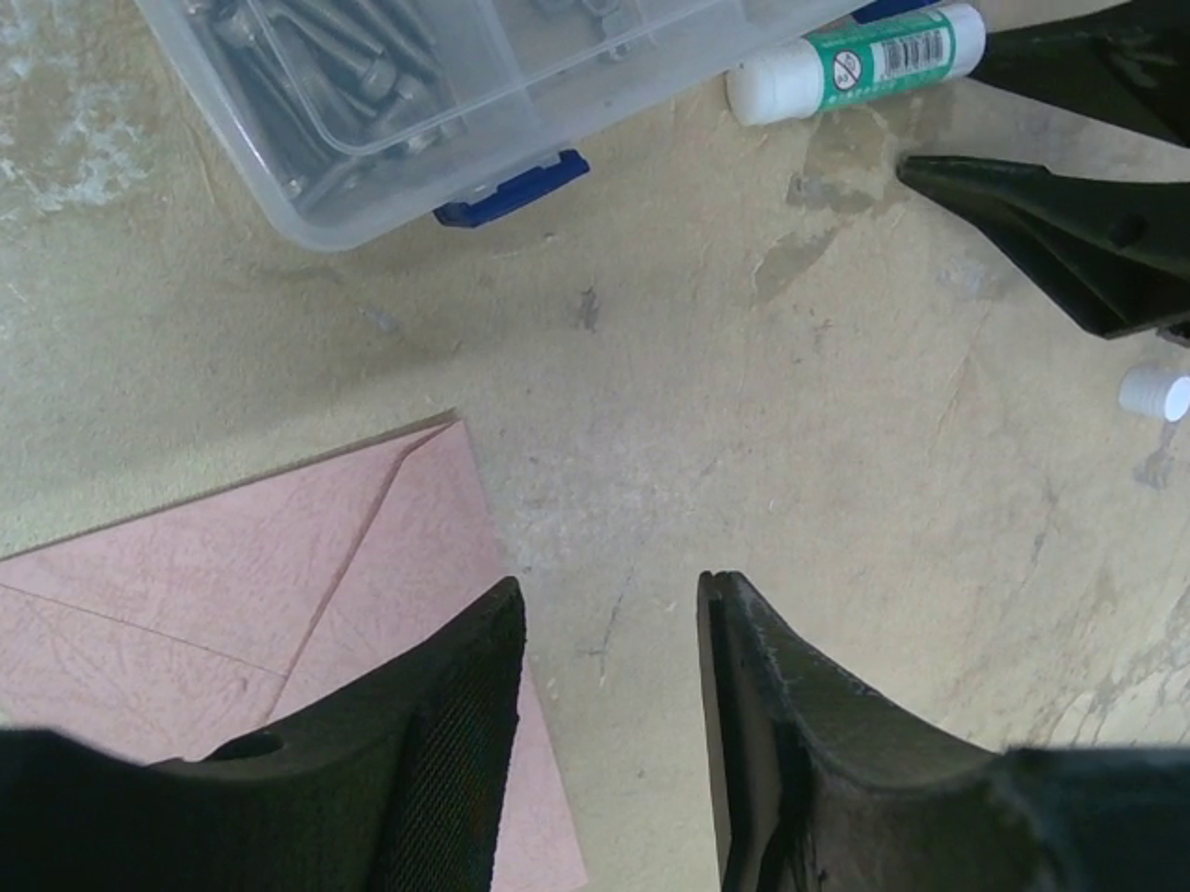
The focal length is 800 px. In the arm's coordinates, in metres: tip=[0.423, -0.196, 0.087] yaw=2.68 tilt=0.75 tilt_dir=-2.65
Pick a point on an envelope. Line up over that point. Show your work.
Envelope: pixel (164, 630)
Where the gripper would land: (502, 482)
Gap right in the image: about -0.080 m
Gap up in the image: about -0.025 m
Image right, in the arm's axes = (cos(yaw), sin(yaw)) = (cos(2.68), sin(2.68)) = (-0.895, 0.445)
Image up, in the arm's axes = (-sin(yaw), cos(yaw)) = (-0.445, -0.895)
Move = gap right * image right + gap up * image up = -0.080 * (-0.895, 0.445) + (-0.025) * (-0.445, -0.895) = (0.083, -0.013) m
Target = tip + move = (0.423, -0.196) + (0.083, -0.013) = (0.506, -0.209) m
Distance to move = sqrt(0.083^2 + (-0.013)^2) = 0.084 m
Already lined up (within 0.02 m)? 0.084 >= 0.02, so no
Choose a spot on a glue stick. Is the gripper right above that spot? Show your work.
Glue stick: pixel (832, 69)
Where the gripper would land: (502, 482)
Gap right in the image: about 0.083 m
Gap up in the image: about 0.104 m
Image right, in the arm's axes = (cos(yaw), sin(yaw)) = (cos(2.68), sin(2.68)) = (-0.895, 0.445)
Image up, in the arm's axes = (-sin(yaw), cos(yaw)) = (-0.445, -0.895)
Move = gap right * image right + gap up * image up = 0.083 * (-0.895, 0.445) + 0.104 * (-0.445, -0.895) = (-0.121, -0.056) m
Target = tip + move = (0.423, -0.196) + (-0.121, -0.056) = (0.302, -0.252) m
Distance to move = sqrt((-0.121)^2 + (-0.056)^2) = 0.133 m
Lined up (within 0.02 m)? 0.133 >= 0.02, so no
